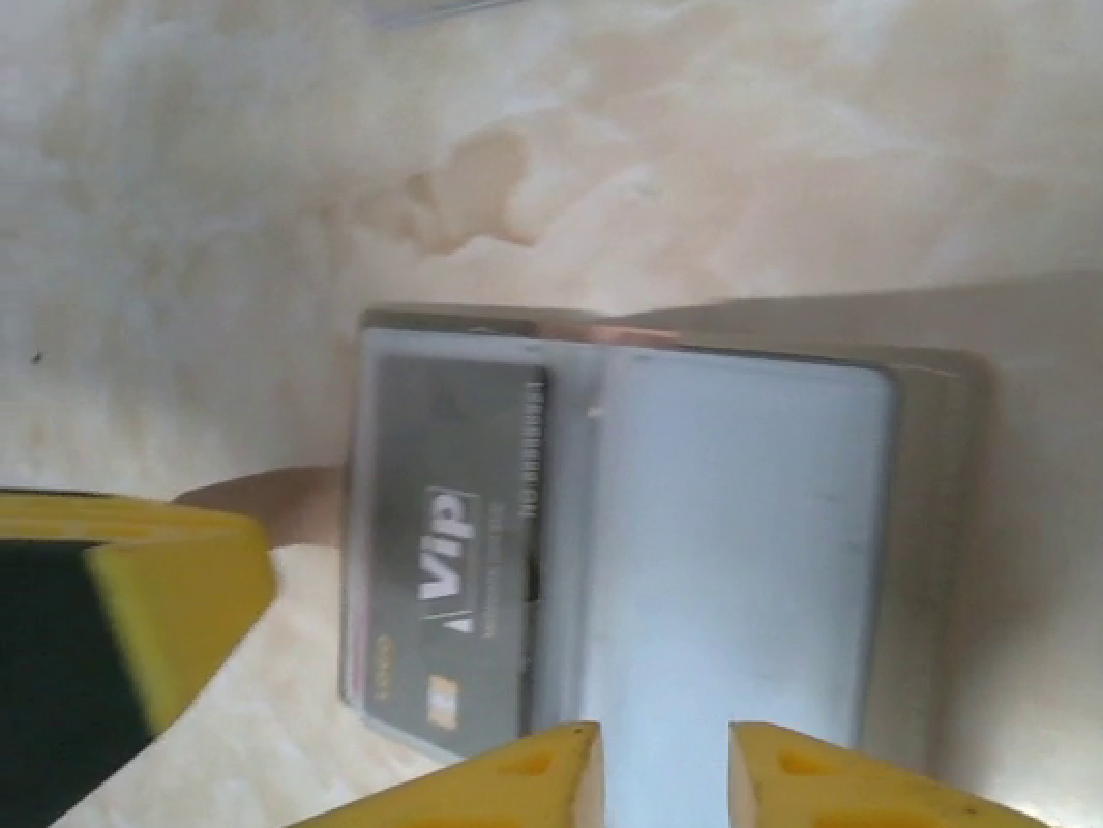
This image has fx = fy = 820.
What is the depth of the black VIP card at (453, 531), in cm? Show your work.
True size ≈ 8.8 cm
Edges: (444, 747), (461, 360)
Size in pixels = sqrt((461 - 444)^2 + (747 - 360)^2) = 387 px
Depth = focal length * true size / size in pixels = 820 * 8.8 / 387 = 18.6 cm
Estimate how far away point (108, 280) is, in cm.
28.5
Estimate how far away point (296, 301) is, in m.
0.224
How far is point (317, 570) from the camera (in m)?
0.224
